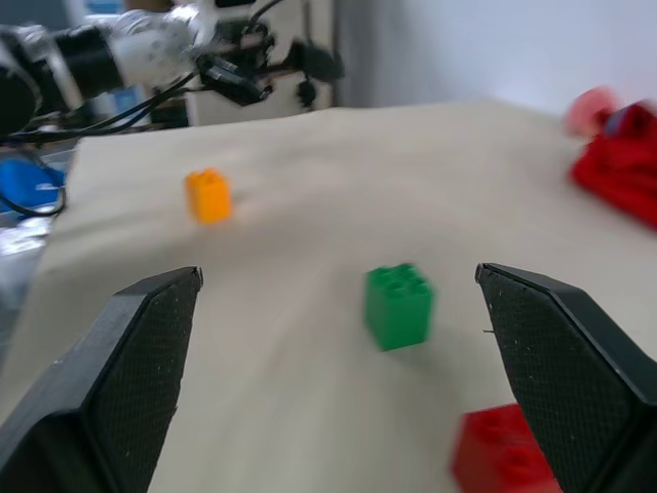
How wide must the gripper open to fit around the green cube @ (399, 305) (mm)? 41
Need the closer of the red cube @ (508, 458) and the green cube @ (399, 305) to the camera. red cube
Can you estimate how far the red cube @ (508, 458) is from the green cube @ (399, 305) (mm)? 95
